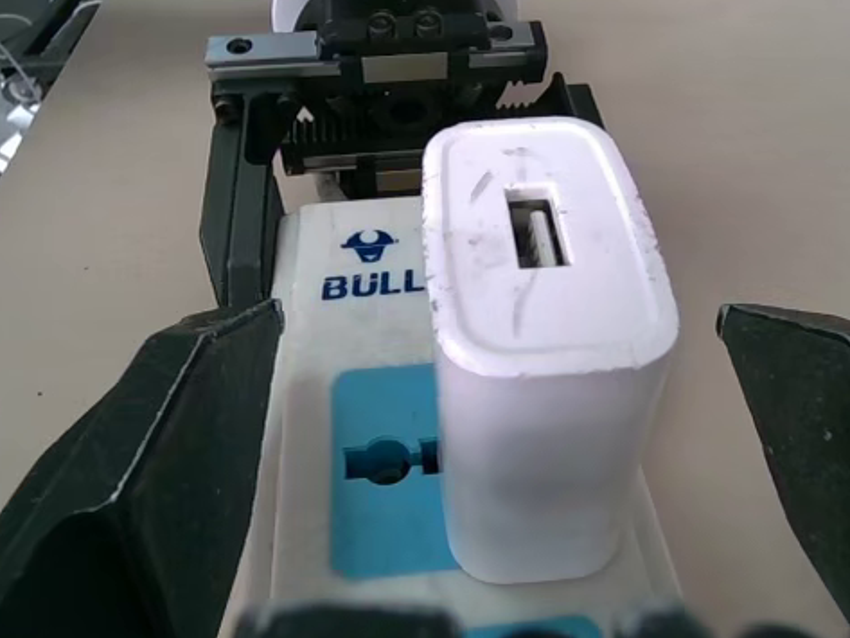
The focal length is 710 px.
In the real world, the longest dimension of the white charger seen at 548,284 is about 2.5 in.
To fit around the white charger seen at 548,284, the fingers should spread 1.0 in.
